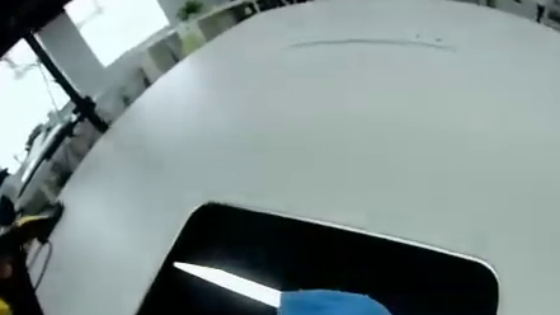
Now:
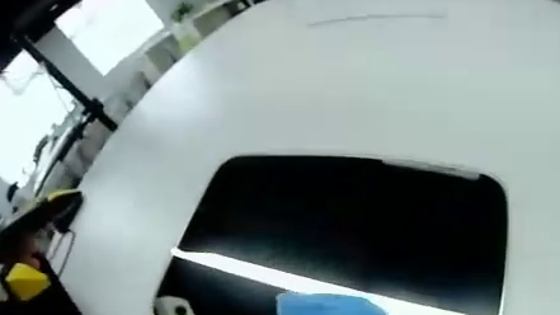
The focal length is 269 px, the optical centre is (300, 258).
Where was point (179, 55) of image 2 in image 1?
[181, 55]
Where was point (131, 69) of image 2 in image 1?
[131, 63]
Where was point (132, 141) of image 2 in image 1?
[117, 151]
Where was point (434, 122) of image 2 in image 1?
[432, 180]
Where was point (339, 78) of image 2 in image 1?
[334, 112]
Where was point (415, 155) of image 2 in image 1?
[407, 221]
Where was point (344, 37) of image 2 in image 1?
[345, 62]
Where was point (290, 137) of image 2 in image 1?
[273, 181]
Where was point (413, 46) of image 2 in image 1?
[418, 80]
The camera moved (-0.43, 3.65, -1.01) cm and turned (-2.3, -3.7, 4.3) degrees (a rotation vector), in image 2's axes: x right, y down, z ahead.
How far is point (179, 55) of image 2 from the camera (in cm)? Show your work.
In image 1: (181, 55)
Lens distortion: too large to triangulate
Depth ≈ 321.6 cm
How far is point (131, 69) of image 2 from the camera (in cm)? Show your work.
In image 1: (131, 63)
Lens distortion: too large to triangulate
Depth ≈ 290.2 cm
